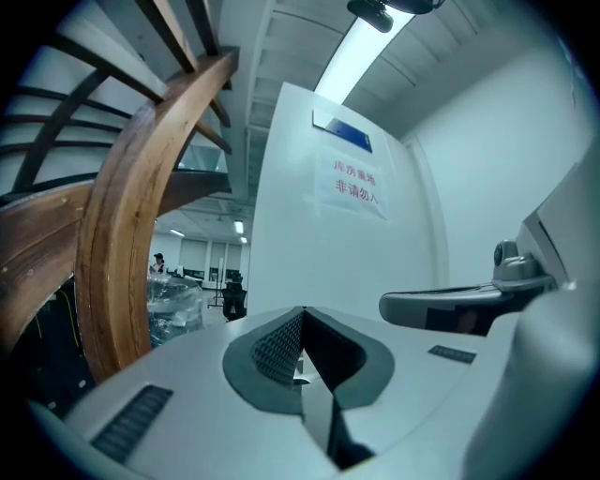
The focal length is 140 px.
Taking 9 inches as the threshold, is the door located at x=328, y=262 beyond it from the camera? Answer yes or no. Yes
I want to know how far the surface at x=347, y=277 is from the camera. 14.0 inches
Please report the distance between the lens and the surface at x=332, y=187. 15.1 inches
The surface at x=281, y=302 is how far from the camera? 11.4 inches
